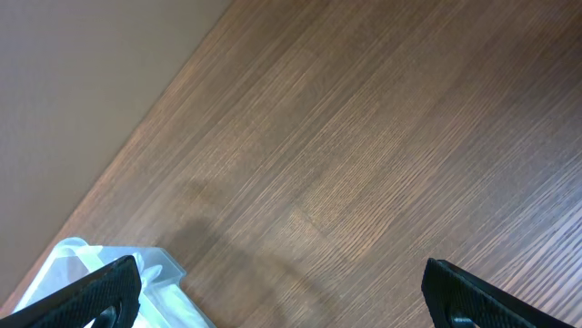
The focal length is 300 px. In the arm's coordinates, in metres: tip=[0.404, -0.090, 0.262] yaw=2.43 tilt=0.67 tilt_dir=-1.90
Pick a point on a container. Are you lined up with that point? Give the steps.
Container: pixel (63, 272)
Spot straight below the gripper: (354, 233)
Error right in the image ~ -0.310 m
Error up in the image ~ -0.044 m
Image right, in the arm's axes = (cos(yaw), sin(yaw)) = (cos(2.43), sin(2.43)) = (-0.757, 0.653)
Image up, in the arm's axes = (-sin(yaw), cos(yaw)) = (-0.653, -0.757)
Move = error right * image right + error up * image up = -0.310 * (-0.757, 0.653) + (-0.044) * (-0.653, -0.757) = (0.263, -0.169) m
Goal = tip + move = (0.404, -0.090) + (0.263, -0.169) = (0.667, -0.259) m
Length of the move = sqrt(0.263**2 + (-0.169)**2) = 0.313 m
Lined up (within 0.02 m)? 0.313 >= 0.02, so no
